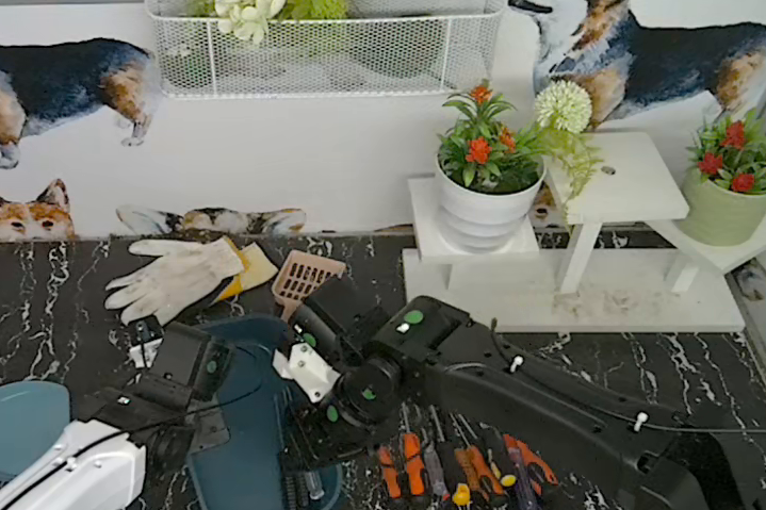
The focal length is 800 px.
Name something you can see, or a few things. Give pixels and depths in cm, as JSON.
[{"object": "small orange handle screwdriver", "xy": [481, 463], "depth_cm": 96.7}, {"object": "green pot red flowers", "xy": [730, 185], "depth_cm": 93.8}, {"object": "yellow sponge", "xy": [257, 265], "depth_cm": 119.1}, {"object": "white pot red flowers", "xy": [489, 171], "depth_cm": 88.9}]
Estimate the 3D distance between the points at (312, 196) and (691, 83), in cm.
55.3
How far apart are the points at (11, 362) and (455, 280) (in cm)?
63.6
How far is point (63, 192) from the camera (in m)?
1.210
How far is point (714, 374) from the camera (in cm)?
107.7
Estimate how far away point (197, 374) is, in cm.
70.1
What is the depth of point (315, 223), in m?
1.270
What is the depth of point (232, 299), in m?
1.163
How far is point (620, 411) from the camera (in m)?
0.541
